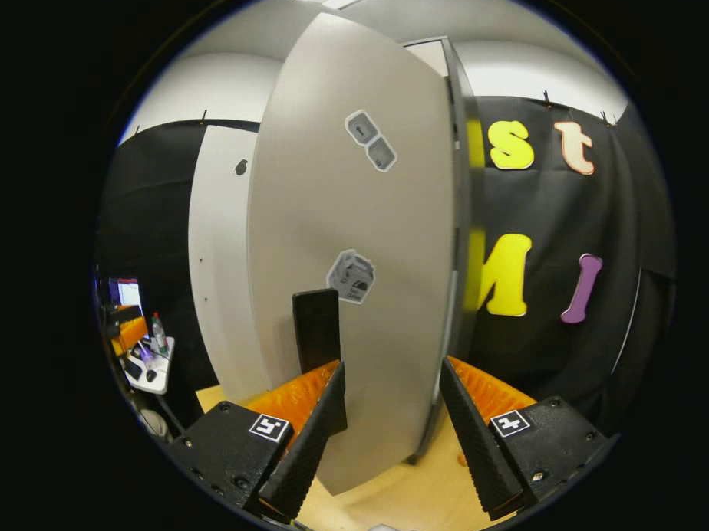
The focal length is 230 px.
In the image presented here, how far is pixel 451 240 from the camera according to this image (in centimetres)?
27.5

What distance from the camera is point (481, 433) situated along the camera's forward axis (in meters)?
0.05

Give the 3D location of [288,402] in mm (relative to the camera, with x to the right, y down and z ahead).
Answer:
(-35, 74, 91)

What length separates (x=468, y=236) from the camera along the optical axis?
273mm

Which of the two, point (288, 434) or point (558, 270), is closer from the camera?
point (288, 434)

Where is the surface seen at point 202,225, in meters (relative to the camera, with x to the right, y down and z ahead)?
(-0.368, -0.116, 0.450)

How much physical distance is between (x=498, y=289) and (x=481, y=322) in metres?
0.14

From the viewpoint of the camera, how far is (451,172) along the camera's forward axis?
0.26 meters

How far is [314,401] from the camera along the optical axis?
96 mm

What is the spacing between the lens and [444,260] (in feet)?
0.89

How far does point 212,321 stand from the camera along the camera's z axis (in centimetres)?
49.4

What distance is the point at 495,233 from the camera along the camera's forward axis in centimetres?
64.5

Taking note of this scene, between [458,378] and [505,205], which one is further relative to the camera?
[505,205]

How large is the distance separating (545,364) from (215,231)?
1.17 m

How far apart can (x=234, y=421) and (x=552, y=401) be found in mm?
137

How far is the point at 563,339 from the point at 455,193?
2.535 ft

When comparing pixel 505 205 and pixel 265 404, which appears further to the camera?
pixel 505 205
